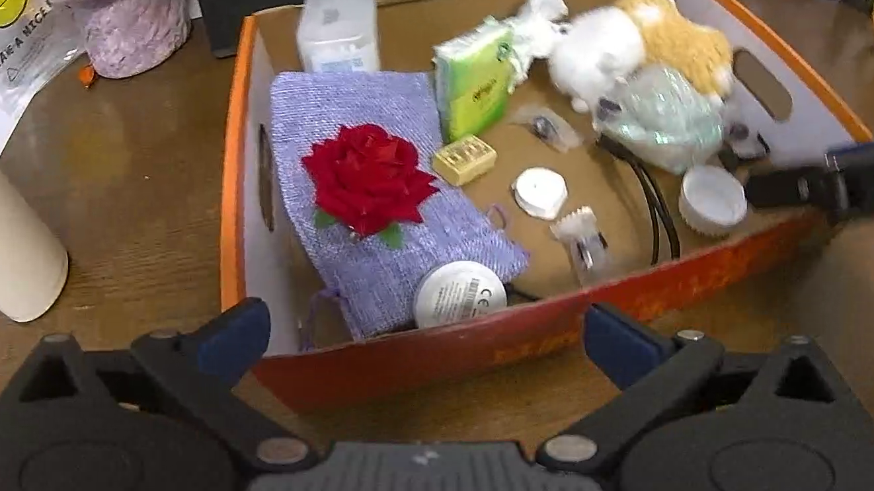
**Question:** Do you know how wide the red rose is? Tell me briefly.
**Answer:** About 5.2 cm across.

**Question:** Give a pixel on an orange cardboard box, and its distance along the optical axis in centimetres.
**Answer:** (231, 164), 19.3 cm

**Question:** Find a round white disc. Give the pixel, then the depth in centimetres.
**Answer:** (461, 293), 19.8 cm

